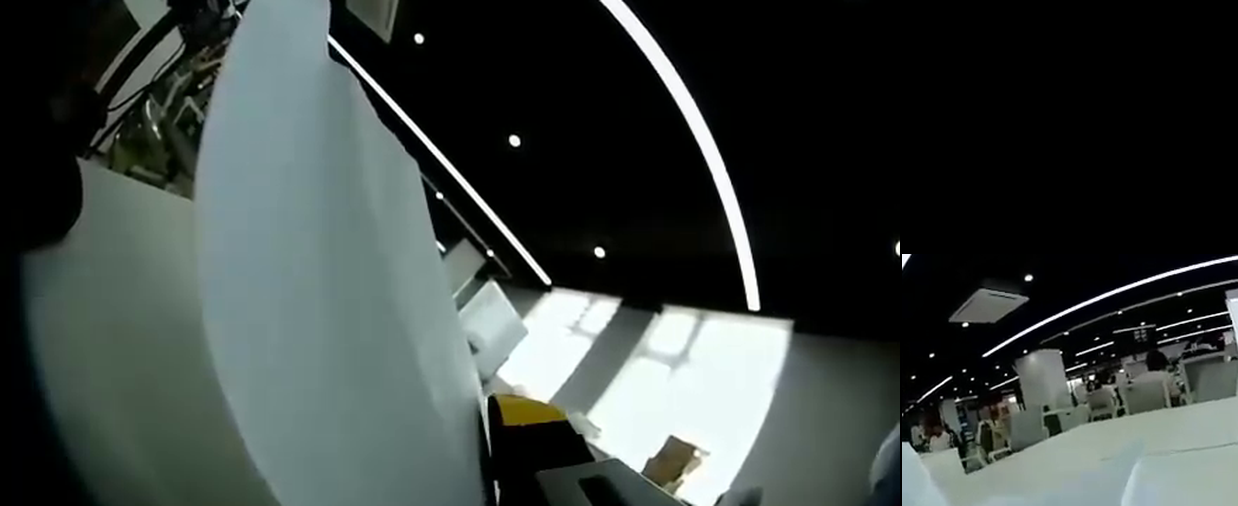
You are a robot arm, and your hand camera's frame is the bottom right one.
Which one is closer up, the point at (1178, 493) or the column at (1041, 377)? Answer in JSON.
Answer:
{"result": "point at (1178, 493)"}
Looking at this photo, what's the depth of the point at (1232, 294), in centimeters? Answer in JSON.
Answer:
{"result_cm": 467.8}
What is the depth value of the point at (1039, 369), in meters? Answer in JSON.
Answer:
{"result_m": 5.429}
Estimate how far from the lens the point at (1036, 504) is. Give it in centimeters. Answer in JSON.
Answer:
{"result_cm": 33.9}
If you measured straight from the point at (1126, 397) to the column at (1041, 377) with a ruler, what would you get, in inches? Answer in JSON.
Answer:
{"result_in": 127.5}
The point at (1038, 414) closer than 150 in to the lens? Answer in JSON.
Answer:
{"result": true}
